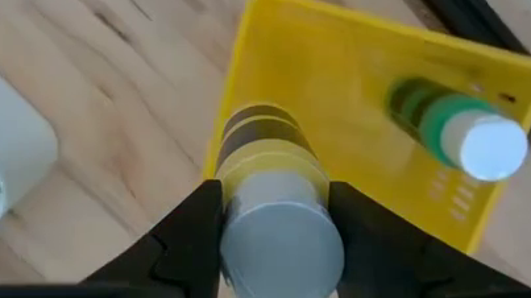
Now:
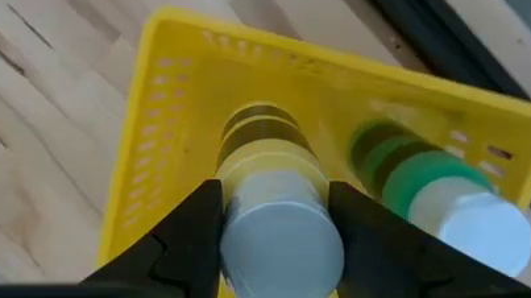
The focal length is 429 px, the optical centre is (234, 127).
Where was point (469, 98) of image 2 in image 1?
[485, 54]
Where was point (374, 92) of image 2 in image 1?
[409, 54]
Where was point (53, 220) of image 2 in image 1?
[148, 159]
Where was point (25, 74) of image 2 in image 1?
[129, 41]
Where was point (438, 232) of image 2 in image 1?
[463, 140]
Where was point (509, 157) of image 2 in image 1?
[512, 101]
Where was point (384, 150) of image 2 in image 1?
[419, 95]
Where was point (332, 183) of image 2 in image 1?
on the gripper
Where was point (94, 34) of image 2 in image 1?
[185, 9]
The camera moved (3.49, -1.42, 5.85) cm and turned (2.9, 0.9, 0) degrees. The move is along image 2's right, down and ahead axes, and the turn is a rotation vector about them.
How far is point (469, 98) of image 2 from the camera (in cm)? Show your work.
In image 1: (485, 54)
Lens distortion: small
With the camera's turn undone = (485, 54) rotated by (-2.9, -0.9, 0) degrees = (474, 77)
Shift in y = 77 − 98 = -21 px
Pixels from centre = 77 − 127 = -50 px
Depth = (focal length × move down − pixels from centre × move ahead) ÷ shift = (429 × (-1.42) − (-50) × 5.85) ÷ (-21) = (-609.18 − (-292.5)) ÷ (-21) = -316.68 ÷ (-21) = 15.1 cm
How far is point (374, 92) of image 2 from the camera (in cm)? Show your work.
In image 1: (409, 54)
Lens distortion: small
With the camera's turn undone = (409, 54) rotated by (-2.9, -0.9, 0) degrees = (400, 77)
Shift in x = 400 − 374 = 26 px
Pixels from centre = 400 − 234 = 166 px
Depth = (focal length × move right − pixels from centre × move ahead) ÷ shift = (429 × 3.49 − 166 × 5.85) ÷ 26 = (1497.21 − 971.1) ÷ 26 = 526.11 ÷ 26 = 20.2 cm
